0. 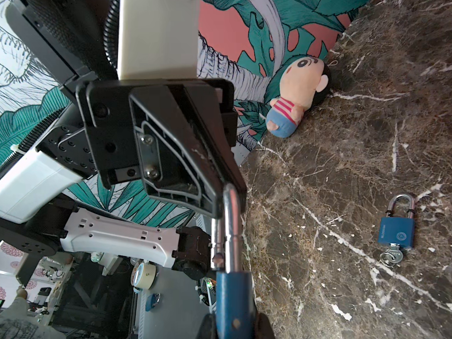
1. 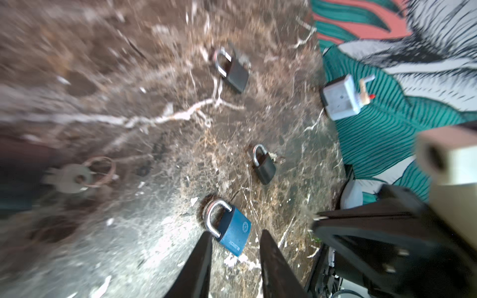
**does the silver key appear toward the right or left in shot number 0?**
right

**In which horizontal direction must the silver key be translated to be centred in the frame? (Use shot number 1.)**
right

